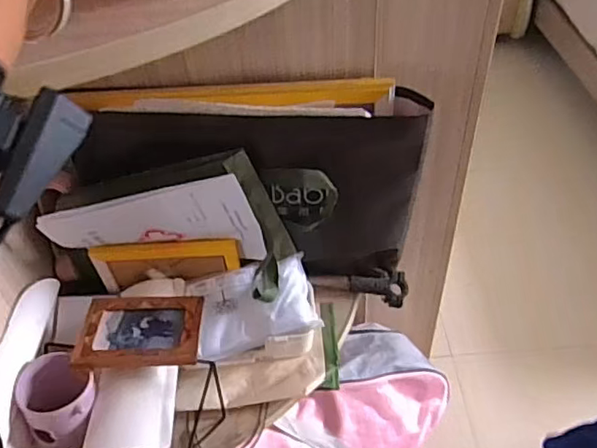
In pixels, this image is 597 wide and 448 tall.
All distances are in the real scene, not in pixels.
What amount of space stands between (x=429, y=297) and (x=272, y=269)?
1.435 feet

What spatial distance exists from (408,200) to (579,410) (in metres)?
1.01

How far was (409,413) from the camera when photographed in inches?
37.73

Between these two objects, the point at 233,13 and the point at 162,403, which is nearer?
the point at 233,13

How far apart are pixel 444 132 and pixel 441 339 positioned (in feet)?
3.02

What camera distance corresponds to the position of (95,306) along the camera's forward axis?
2.542 feet

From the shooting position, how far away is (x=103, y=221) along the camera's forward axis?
723 millimetres

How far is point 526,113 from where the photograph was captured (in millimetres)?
1848

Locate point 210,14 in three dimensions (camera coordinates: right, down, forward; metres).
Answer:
(-0.060, -0.142, 0.377)

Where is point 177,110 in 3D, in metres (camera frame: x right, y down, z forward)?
(-0.154, -0.145, 0.709)

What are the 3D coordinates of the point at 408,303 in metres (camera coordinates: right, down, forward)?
(0.221, 0.161, 1.121)

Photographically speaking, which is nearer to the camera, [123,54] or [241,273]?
[123,54]

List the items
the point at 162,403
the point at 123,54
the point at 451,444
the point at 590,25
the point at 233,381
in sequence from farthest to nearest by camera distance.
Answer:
the point at 590,25, the point at 451,444, the point at 233,381, the point at 162,403, the point at 123,54

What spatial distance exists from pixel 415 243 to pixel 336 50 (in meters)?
0.43

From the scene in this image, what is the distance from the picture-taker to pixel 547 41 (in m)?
2.18

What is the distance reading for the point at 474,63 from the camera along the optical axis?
2.465 feet

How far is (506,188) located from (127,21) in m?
1.56

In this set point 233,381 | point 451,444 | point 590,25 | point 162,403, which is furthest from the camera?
point 590,25

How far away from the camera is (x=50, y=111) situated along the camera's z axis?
0.29 metres

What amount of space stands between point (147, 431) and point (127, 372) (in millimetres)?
84

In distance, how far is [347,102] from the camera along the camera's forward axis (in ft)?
2.41

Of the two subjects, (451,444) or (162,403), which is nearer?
(162,403)

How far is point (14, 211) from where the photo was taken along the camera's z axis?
27.4cm
